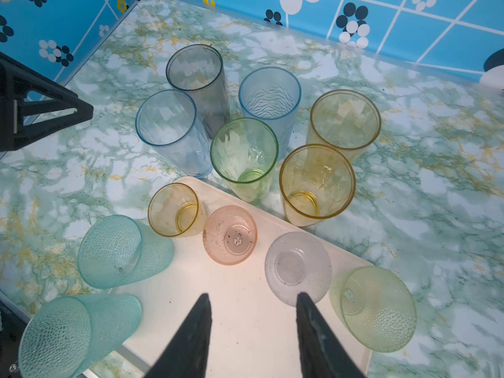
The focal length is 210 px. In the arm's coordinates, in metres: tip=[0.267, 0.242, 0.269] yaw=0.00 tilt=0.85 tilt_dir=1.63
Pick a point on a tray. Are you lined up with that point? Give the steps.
Tray: pixel (253, 331)
Going straight down, the gripper lands at: (260, 282)
Gap right in the image ~ -0.013 m
Gap up in the image ~ -0.062 m
Image right, in the arm's axes = (cos(yaw), sin(yaw)) = (cos(0.00), sin(0.00)) = (1.000, 0.000)
Image up, in the arm's axes = (-sin(yaw), cos(yaw)) = (0.000, 1.000)
Move = gap right * image right + gap up * image up = -0.013 * (1.000, 0.000) + (-0.062) * (0.000, 1.000) = (-0.013, -0.062) m
New position = tip + move = (0.267, 0.242) + (-0.013, -0.062) = (0.254, 0.180) m
Length of the move = sqrt((-0.013)**2 + (-0.062)**2) = 0.063 m
Lined up (within 0.02 m)? 0.063 >= 0.02, so no
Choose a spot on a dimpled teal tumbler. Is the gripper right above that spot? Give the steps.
Dimpled teal tumbler: pixel (125, 254)
Going straight down, the gripper lands at: (260, 282)
Gap right in the image ~ -0.172 m
Gap up in the image ~ 0.035 m
Image right, in the arm's axes = (cos(yaw), sin(yaw)) = (cos(0.00), sin(0.00)) = (1.000, 0.000)
Image up, in the arm's axes = (-sin(yaw), cos(yaw)) = (0.000, 1.000)
Move = gap right * image right + gap up * image up = -0.172 * (1.000, 0.000) + 0.035 * (0.000, 1.000) = (-0.172, 0.035) m
New position = tip + move = (0.267, 0.242) + (-0.172, 0.035) = (0.095, 0.277) m
Length of the move = sqrt((-0.172)**2 + 0.035**2) = 0.176 m
Lined up (within 0.02 m)? 0.176 >= 0.02, so no
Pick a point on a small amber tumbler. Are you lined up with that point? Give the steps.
Small amber tumbler: pixel (308, 162)
Going straight down, the gripper lands at: (260, 282)
Gap right in the image ~ 0.067 m
Gap up in the image ~ 0.139 m
Image right, in the arm's axes = (cos(yaw), sin(yaw)) = (cos(0.00), sin(0.00)) = (1.000, 0.000)
Image up, in the arm's axes = (-sin(yaw), cos(yaw)) = (0.000, 1.000)
Move = gap right * image right + gap up * image up = 0.067 * (1.000, 0.000) + 0.139 * (0.000, 1.000) = (0.067, 0.139) m
New position = tip + move = (0.267, 0.242) + (0.067, 0.139) = (0.334, 0.381) m
Length of the move = sqrt(0.067**2 + 0.139**2) = 0.154 m
Lined up (within 0.02 m)? 0.154 >= 0.02, so no
